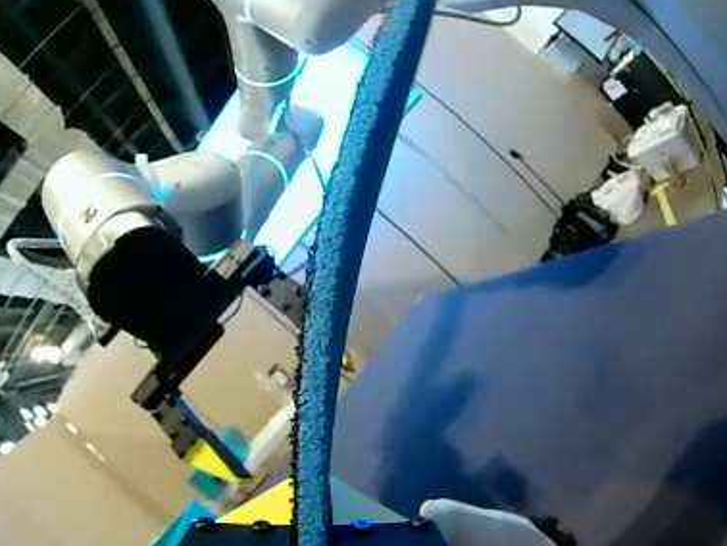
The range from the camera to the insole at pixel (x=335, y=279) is 0.07m.
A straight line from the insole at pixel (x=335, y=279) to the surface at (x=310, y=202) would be 1.73m long.
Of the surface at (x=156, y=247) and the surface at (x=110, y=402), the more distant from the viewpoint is the surface at (x=110, y=402).
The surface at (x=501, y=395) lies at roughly 0.39m from the camera.
